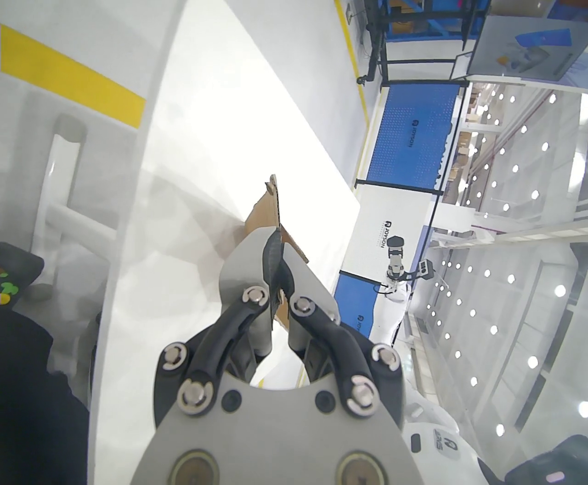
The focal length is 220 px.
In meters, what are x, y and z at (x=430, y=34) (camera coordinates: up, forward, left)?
(2.399, 2.259, -1.698)

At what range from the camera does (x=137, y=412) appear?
22.6 cm

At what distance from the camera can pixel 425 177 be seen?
10.084ft

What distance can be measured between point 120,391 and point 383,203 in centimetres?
362.3

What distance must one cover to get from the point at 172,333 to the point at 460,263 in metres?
7.039

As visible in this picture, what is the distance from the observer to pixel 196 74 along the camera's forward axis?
0.183 meters

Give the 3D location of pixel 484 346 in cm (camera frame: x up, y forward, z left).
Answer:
(-210.9, 430.4, -425.5)

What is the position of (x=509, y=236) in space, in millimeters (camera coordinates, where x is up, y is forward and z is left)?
(162, 3387, -3769)

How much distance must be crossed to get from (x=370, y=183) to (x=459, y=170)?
186.7 cm

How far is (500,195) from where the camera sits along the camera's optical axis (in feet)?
11.909

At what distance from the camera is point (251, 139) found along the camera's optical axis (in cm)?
26.1

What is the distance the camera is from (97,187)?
2.045 ft

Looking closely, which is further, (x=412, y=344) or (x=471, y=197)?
(x=412, y=344)

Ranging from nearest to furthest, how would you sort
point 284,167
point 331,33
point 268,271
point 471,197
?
point 268,271 → point 284,167 → point 331,33 → point 471,197

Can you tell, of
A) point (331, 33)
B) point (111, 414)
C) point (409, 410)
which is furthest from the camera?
point (331, 33)

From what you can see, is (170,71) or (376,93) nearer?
(170,71)

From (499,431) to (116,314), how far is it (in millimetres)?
5947

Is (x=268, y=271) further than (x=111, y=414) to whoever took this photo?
No

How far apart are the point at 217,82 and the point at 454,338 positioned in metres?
7.164

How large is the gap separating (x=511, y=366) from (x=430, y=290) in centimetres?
259.0

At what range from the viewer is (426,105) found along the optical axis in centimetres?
308.4

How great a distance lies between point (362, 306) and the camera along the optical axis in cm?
325.4

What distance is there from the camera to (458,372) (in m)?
4.848
